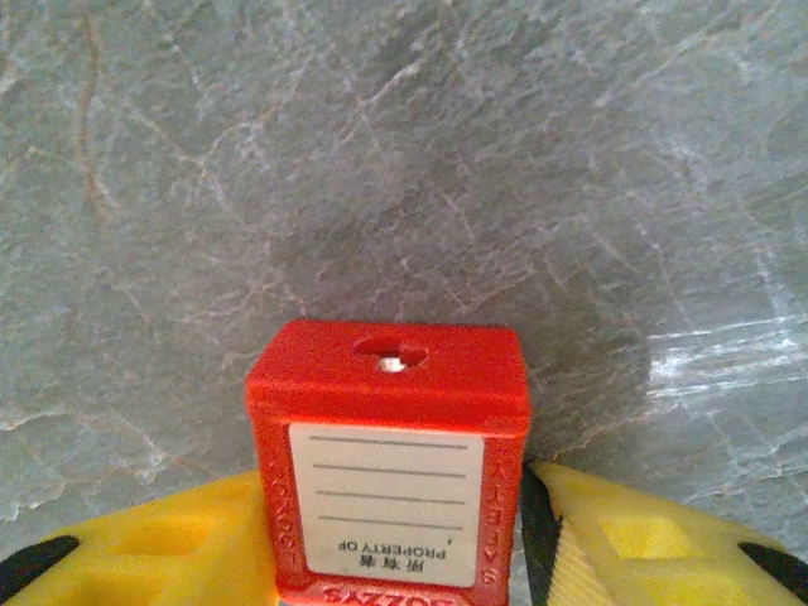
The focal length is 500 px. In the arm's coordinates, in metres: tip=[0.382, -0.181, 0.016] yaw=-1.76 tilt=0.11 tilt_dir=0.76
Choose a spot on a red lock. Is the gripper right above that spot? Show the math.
Red lock: at (392, 426)
Spot straight below the gripper: (404, 488)
Gap right in the picture ≈ 0.000 m
Gap up in the picture ≈ 0.025 m
Picture right, in the arm's axes = (cos(yaw), sin(yaw)) = (cos(-1.76), sin(-1.76)) = (-0.188, -0.982)
Picture up, in the arm's axes = (-sin(yaw), cos(yaw)) = (0.982, -0.188)
Move = gap right × picture right + gap up × picture up = 0.000 × (-0.188, -0.982) + 0.025 × (0.982, -0.188) = (0.025, -0.005) m
New position = tip + move = (0.382, -0.181) + (0.025, -0.005) = (0.407, -0.186) m
Length of the move = √(0.025² + (-0.005)²) = 0.025 m
Lined up (within 0.02 m)? 0.025 ≥ 0.02, so no
